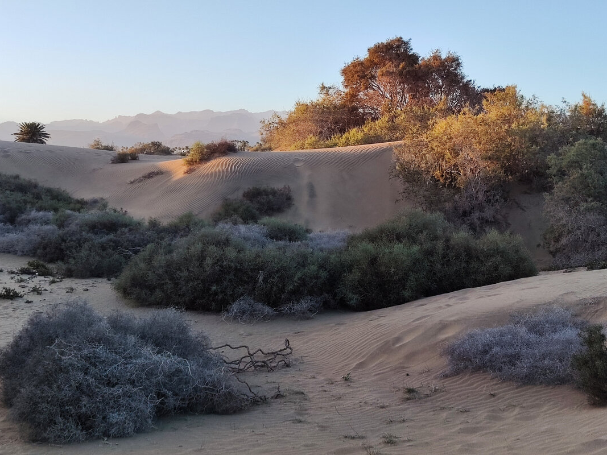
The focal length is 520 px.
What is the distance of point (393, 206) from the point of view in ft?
73.8

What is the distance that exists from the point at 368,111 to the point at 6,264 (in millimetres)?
29624

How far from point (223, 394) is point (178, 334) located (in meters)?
1.12

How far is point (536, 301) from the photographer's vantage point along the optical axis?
762 centimetres

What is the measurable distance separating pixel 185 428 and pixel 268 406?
106 centimetres

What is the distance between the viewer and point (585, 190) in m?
16.8

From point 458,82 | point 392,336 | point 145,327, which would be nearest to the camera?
point 145,327

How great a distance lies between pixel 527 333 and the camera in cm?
638

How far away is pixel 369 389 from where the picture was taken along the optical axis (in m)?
6.12

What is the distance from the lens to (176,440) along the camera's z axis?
14.8 feet

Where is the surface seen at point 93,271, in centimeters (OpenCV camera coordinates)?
(-533, 110, 1327)

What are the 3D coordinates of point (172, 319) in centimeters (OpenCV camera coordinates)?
(-158, 112, 634)

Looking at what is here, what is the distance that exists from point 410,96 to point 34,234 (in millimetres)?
29428

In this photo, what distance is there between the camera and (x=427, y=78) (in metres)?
38.1

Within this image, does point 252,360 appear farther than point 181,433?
Yes

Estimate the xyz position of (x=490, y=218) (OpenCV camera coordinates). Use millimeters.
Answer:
(6853, -325, 19139)

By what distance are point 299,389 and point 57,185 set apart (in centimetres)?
2679

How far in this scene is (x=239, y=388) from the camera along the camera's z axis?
20.2ft

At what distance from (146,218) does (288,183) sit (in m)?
6.55

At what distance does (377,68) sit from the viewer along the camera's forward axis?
3893 centimetres

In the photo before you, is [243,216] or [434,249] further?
[243,216]

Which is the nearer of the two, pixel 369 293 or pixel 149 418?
pixel 149 418

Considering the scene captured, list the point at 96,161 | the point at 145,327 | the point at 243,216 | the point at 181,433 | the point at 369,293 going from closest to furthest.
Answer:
the point at 181,433 → the point at 145,327 → the point at 369,293 → the point at 243,216 → the point at 96,161
